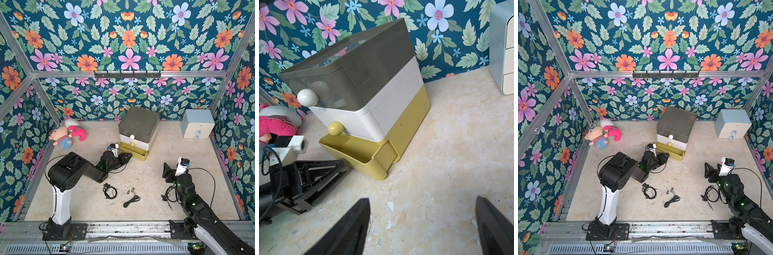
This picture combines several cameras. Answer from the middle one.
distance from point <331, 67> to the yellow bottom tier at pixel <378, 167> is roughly 6.9 in
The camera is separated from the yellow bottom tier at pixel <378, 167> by 11.4 in.
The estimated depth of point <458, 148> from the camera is 10.7 in.
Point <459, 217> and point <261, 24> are 31.7 in apart.
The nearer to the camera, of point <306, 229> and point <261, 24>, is point <306, 229>.
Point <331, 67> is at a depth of 8.4 in.
